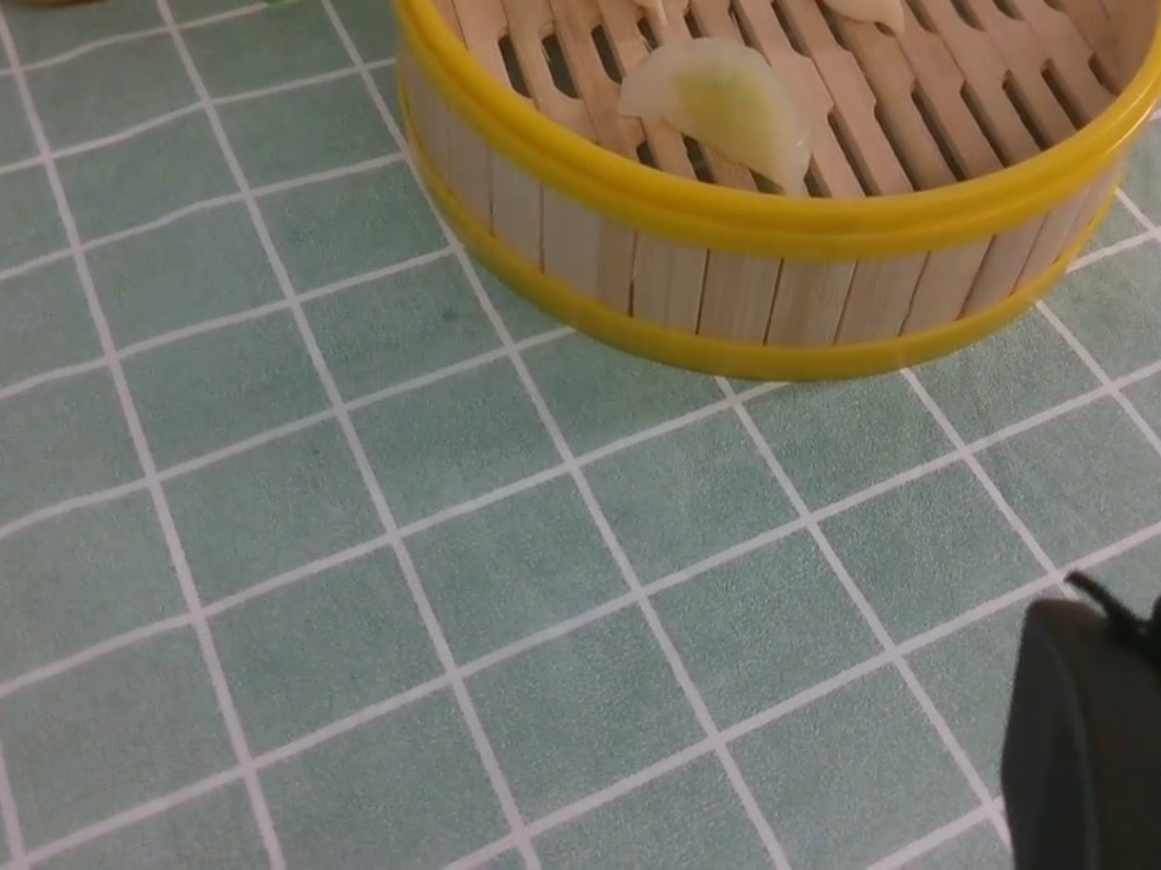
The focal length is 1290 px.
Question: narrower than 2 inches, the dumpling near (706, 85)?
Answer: yes

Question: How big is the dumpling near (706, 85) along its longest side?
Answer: 2.0 inches

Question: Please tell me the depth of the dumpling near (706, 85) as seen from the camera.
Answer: 13.7 inches

